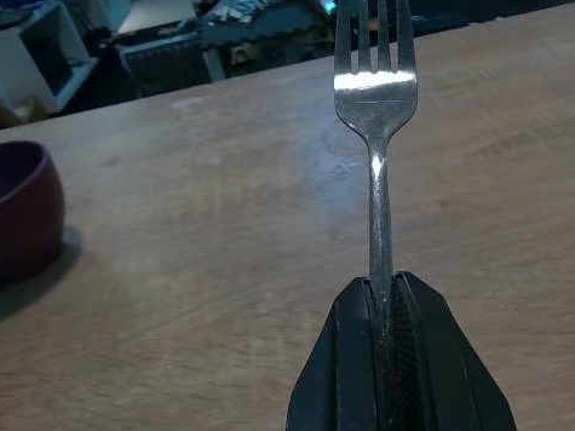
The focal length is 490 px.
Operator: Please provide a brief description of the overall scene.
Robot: A black gripper holds a silver metal fork upright in the view, above a light brown surface with a wood-grain pattern. A dark reddish-purple container is partly visible at the left edge. The background beyond the surface is dim and cluttered.
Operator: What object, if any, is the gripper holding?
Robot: The gripper is holding a silver metal fork by its handle.
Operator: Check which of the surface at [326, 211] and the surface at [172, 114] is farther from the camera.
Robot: the surface at [172, 114]
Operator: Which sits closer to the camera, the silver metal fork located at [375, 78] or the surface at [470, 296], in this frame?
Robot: the silver metal fork located at [375, 78]
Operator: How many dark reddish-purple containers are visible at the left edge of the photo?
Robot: One
